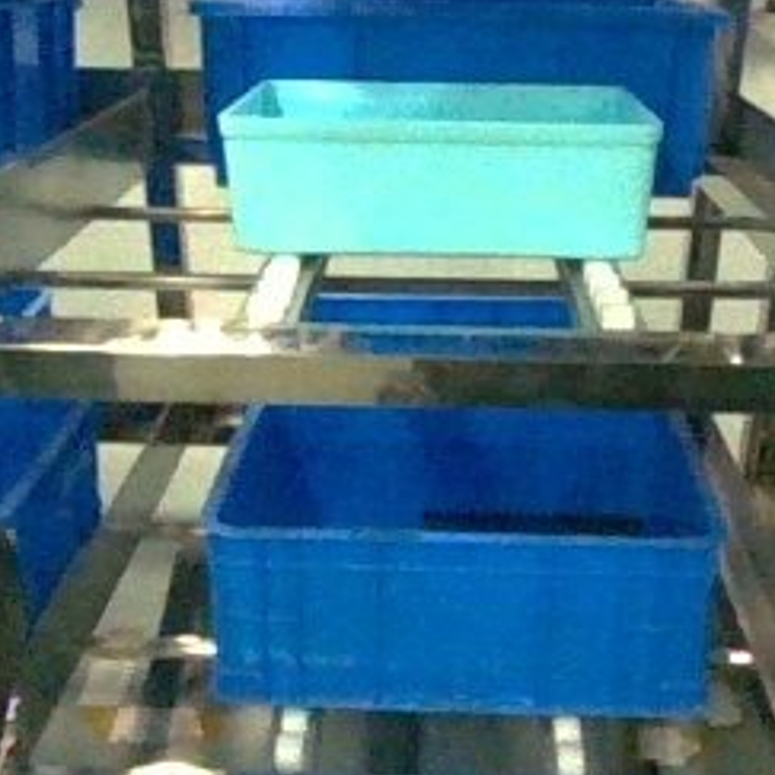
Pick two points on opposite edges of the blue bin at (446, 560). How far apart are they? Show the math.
Real span ≈ 41.1 cm
Opposite edges: (211, 556), (715, 566)
Span in the image = √((715 - 211)² + (566 - 556)²) = 504 px
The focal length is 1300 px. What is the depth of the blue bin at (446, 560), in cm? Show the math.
Distance from the camera = focal length · real span / span in the image = 1300 · 41.1 / 504 = 106.0 cm
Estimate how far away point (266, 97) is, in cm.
112.6
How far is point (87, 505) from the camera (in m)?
1.317
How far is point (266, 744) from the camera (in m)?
1.389
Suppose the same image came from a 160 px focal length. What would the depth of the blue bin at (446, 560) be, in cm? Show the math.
Distance from the camera = focal length · real span / span in the image = 160 · 41.1 / 504 = 13.0 cm
